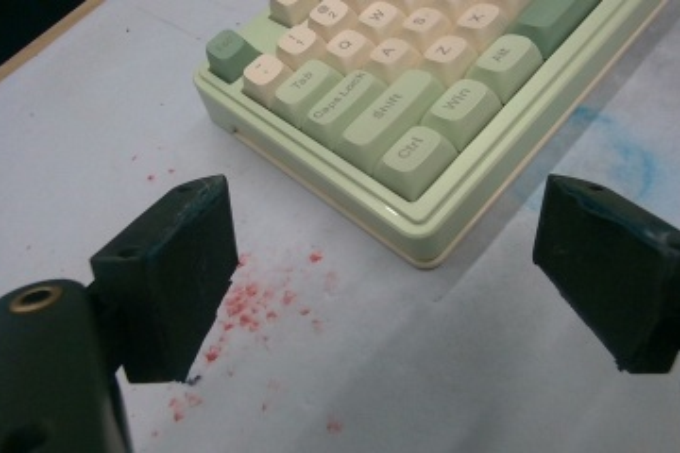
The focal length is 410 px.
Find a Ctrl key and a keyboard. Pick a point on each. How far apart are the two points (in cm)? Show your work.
Ctrl key: at (422, 155), depth ≈ 12.5 cm
Keyboard: at (401, 99), depth ≈ 13.9 cm
Offset across the image ≈ 2.2 cm
Depth offset = 13.9 - 12.5 = 1.4 cm
Distance = √(offset across the image² + depth offset²) = √(2.2² + 1.4²) = 2.6 cm
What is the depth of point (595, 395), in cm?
10.6
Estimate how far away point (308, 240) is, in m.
0.16
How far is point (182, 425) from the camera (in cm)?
13.5
